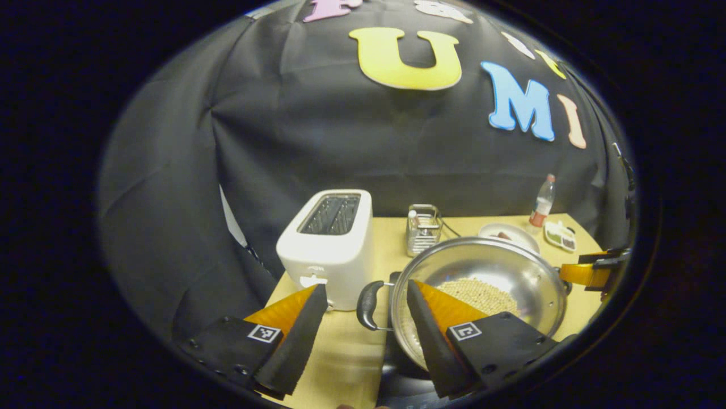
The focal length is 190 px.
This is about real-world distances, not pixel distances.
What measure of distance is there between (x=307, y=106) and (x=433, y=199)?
491mm

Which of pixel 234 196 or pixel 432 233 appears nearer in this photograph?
pixel 432 233

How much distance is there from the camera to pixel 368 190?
21.35 inches

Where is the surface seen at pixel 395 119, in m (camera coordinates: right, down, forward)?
(0.086, -0.262, 0.423)

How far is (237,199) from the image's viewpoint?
52.1 cm

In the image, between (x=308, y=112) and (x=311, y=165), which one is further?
(x=311, y=165)

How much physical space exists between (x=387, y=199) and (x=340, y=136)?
0.845 feet

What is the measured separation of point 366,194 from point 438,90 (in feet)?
1.245

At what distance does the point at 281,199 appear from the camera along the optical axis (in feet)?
1.798

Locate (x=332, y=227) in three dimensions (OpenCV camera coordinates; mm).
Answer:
(-46, 36, 267)

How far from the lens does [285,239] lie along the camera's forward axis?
24.0 centimetres

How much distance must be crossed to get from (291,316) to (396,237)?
0.424 meters

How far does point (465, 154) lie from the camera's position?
447 mm

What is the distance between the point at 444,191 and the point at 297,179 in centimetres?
45.9

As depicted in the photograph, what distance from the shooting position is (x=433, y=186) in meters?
0.517

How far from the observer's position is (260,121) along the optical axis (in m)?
0.426

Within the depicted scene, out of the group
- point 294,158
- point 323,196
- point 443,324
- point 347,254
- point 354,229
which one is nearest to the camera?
point 443,324

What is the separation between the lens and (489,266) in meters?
0.252

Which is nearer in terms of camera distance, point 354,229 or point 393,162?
point 354,229

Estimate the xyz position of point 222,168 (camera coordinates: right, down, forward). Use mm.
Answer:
(-461, -141, 451)

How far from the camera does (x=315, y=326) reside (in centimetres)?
9.8

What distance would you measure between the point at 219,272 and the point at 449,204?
0.717 m

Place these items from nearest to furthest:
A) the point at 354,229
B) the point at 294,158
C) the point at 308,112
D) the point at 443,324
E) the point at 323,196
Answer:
the point at 443,324, the point at 354,229, the point at 323,196, the point at 308,112, the point at 294,158
